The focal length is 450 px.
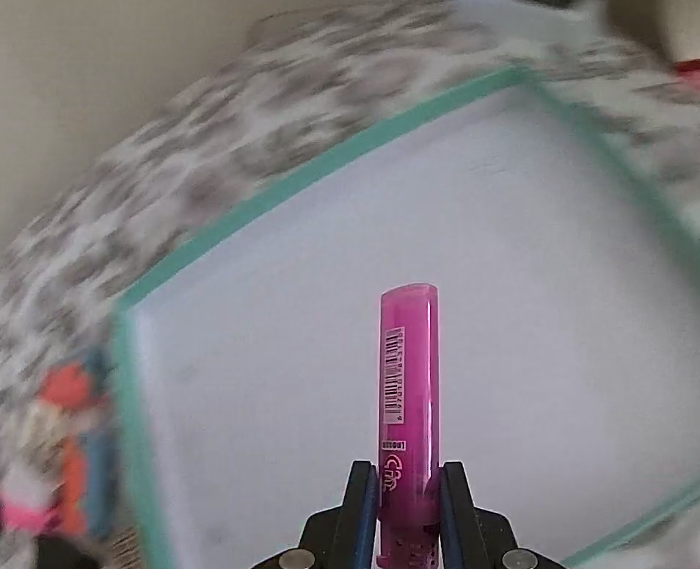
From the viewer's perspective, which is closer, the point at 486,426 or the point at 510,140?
the point at 486,426

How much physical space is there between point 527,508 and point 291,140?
0.279 meters

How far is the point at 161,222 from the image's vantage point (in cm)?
34.0

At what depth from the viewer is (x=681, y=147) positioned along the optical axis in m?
0.201

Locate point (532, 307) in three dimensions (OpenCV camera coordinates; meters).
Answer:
(0.082, 0.009, 0.192)

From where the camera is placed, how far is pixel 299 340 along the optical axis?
0.233 m

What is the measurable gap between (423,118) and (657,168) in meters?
0.135

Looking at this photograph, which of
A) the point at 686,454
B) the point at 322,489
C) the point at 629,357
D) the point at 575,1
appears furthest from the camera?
the point at 575,1

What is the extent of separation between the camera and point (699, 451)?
134mm

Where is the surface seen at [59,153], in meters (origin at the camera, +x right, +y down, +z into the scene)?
(-0.373, -0.182, 0.476)

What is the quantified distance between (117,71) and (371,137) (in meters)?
0.375

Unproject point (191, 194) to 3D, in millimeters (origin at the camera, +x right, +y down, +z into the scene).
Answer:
(-125, -73, 338)

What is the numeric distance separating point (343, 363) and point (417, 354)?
10.3 cm

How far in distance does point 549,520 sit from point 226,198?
0.285m

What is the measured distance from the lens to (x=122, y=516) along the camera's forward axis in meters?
0.235

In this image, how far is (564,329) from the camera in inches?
7.16

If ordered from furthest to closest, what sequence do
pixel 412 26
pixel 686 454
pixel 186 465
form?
pixel 412 26
pixel 186 465
pixel 686 454

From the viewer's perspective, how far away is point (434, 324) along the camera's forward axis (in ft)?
0.399

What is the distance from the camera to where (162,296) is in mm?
283

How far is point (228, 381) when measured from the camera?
0.786 feet

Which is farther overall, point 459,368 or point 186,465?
point 186,465

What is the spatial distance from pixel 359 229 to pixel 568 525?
18.2 centimetres
